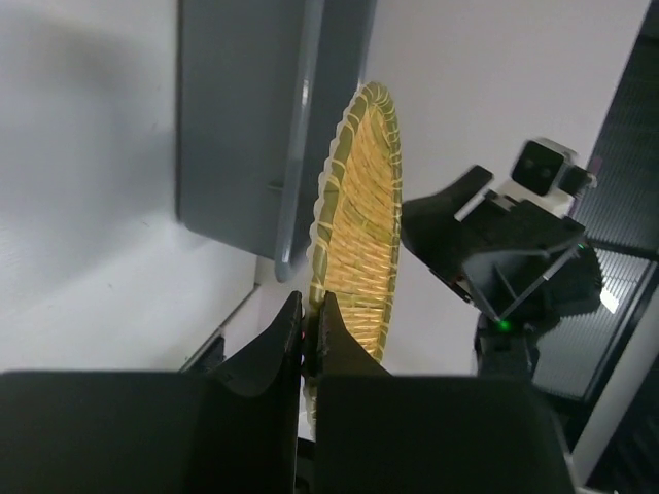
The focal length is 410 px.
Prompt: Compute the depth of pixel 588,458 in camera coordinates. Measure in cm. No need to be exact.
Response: Around 261cm.

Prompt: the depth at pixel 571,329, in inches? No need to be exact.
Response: Maybe 93in.

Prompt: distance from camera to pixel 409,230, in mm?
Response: The depth is 324mm.

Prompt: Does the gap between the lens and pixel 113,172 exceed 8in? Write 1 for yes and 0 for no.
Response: 1

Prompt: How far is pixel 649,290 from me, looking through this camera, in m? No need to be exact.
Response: 2.23m or so.

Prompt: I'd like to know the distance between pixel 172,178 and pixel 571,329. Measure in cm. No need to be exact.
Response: It comes to 256cm.

